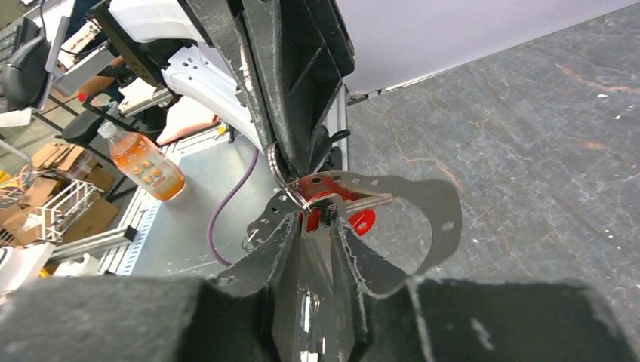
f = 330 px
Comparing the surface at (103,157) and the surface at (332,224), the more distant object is the surface at (103,157).
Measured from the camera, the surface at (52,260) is 78.6 centimeters away.
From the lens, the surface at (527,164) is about 43.9 centimeters away.
